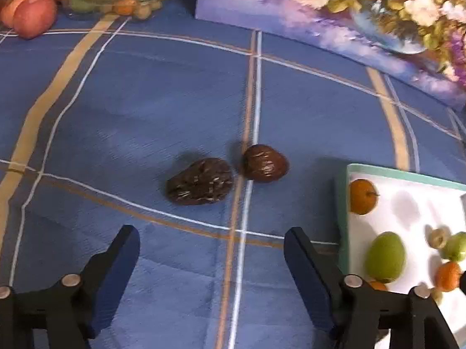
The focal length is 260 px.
Which would be the incorrect pick if the instruction was 'take the one on the left in this view', the peach at column 37, row 13 or the wrinkled dark fruit at column 206, row 182? Format: JSON
Answer:
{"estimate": "the wrinkled dark fruit"}
Of two statements, 'the peach at column 37, row 13 is left of the centre' and 'the peach at column 37, row 13 is right of the centre', which is false, the second or the first? Format: JSON
Answer:
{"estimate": "the second"}
